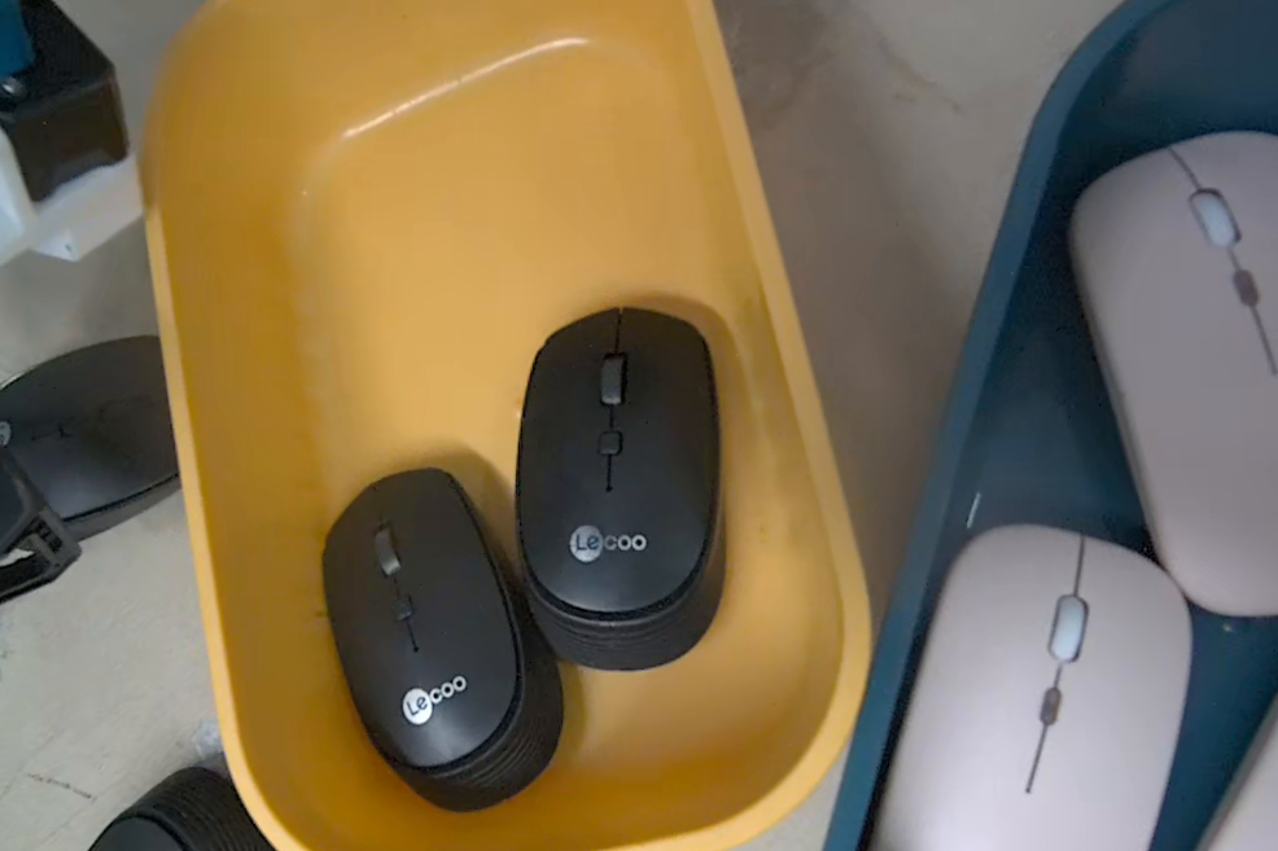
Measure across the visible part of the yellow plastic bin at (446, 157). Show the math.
Actual size ≈ 16.7 cm
Edge pixels: (180, 451), (793, 300)
Apparent size = √((793 − 180)² + (451 − 300)²) = 631 px
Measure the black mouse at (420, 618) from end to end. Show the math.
Actual size ≈ 9.7 cm
Edge pixels: (357, 497), (512, 795)
Apparent size = √((512 − 357)² + (795 − 497)²) = 336 px
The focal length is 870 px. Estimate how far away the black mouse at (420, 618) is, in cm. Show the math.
Depth = focal length × actual size ÷ apparent size = 870 × 9.7 ÷ 336 = 25.1 cm
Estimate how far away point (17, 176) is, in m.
0.190
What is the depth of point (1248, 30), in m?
0.199
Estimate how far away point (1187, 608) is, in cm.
21.1
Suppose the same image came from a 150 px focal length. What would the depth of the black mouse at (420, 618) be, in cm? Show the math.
Depth = focal length × actual size ÷ apparent size = 150 × 9.7 ÷ 336 = 4.3 cm
